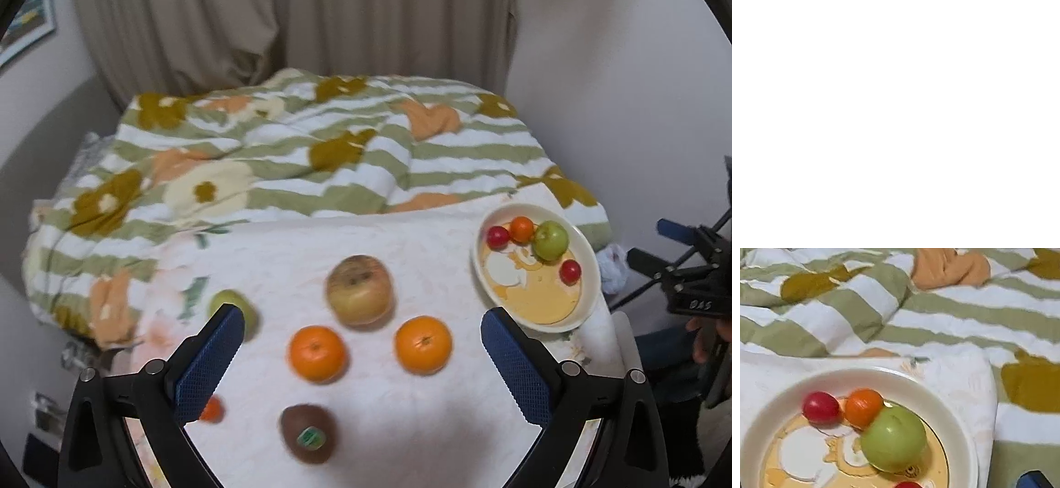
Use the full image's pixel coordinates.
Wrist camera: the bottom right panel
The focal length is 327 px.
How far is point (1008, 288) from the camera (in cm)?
74.7
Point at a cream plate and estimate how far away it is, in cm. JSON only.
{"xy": [960, 445], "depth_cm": 25.8}
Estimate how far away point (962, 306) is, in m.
0.728
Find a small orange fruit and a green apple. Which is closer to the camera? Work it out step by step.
Small orange fruit: pixel (863, 406), depth ≈ 28.0 cm
Green apple: pixel (895, 438), depth ≈ 24.0 cm
Compare the depths: 24.0 < 28.0
Closer: green apple
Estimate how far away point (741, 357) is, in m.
0.385
